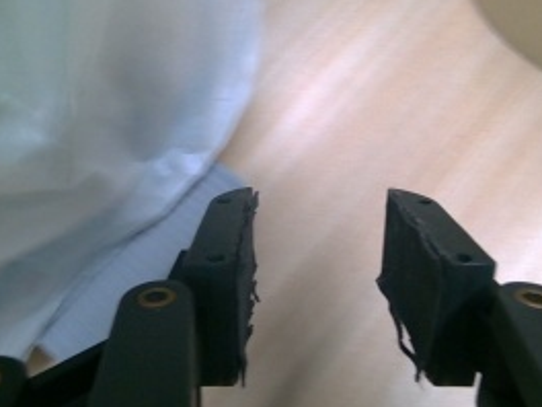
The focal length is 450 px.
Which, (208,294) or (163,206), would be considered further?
(163,206)

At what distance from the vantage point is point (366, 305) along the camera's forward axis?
142 millimetres

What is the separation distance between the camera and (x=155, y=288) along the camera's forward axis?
7.4cm

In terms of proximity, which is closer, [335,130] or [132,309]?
[132,309]

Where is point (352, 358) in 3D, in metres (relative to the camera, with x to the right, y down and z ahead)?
(0.025, 0.048, 0.136)

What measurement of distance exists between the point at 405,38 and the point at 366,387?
0.447ft

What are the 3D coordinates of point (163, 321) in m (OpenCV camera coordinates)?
(-0.016, 0.017, 0.065)

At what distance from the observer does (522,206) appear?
151 millimetres

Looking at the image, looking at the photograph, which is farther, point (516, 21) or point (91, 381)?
point (516, 21)

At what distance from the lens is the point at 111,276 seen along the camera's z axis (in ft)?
0.487

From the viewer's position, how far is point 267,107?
0.174 m

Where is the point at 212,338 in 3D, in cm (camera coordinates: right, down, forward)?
(-1.0, 2.4, 7.8)

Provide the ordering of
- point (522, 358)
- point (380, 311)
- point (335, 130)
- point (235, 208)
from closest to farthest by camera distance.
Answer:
1. point (522, 358)
2. point (235, 208)
3. point (380, 311)
4. point (335, 130)

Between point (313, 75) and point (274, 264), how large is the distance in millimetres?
79

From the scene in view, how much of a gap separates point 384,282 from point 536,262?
2.67 inches

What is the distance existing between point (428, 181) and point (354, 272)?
43 millimetres

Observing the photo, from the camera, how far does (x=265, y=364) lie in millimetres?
138

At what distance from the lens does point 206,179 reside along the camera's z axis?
161mm

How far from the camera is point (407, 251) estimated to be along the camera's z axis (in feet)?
0.295

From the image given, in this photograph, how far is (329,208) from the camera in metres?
0.156

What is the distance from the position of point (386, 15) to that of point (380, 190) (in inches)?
3.23

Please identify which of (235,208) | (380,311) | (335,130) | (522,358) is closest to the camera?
(522,358)

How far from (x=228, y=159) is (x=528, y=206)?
0.352ft
